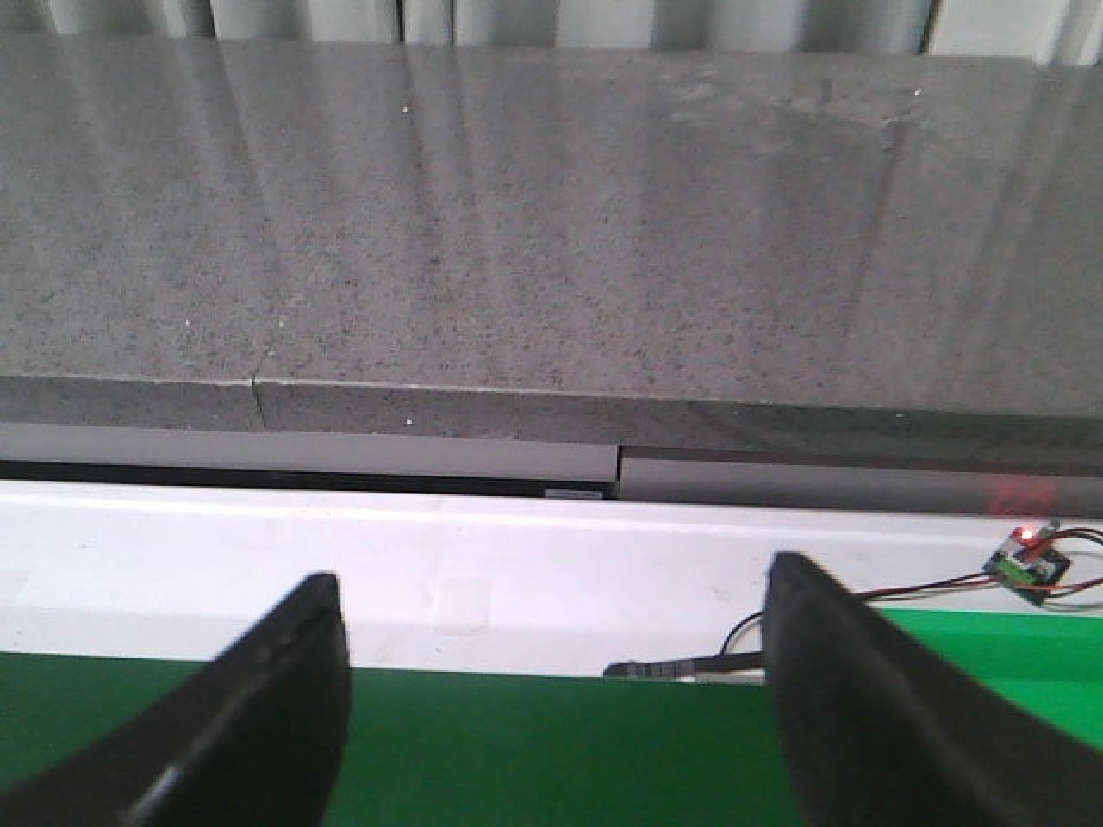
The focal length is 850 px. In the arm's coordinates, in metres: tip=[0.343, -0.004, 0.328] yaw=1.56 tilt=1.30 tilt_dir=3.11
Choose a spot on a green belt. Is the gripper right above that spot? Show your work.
Green belt: pixel (552, 758)
Spot straight below the gripper: below the picture
Gap right in the picture ≈ 0.005 m
Gap up in the picture ≈ 0.123 m
Picture right, in the arm's axes = (cos(yaw), sin(yaw)) = (cos(1.56), sin(1.56)) = (0.011, 1.000)
Picture up, in the arm's axes = (-sin(yaw), cos(yaw)) = (-1.000, 0.011)
Move = gap right · picture right + gap up · picture up = 0.005 · (0.011, 1.000) + 0.123 · (-1.000, 0.011) = (-0.123, 0.006) m
Target = tip + move = (0.343, -0.004) + (-0.123, 0.006) = (0.220, 0.002) m
Length of the move = √((-0.123)² + 0.006²) = 0.123 m
Lined up (within 0.02 m)? 0.123 ≥ 0.02, so no
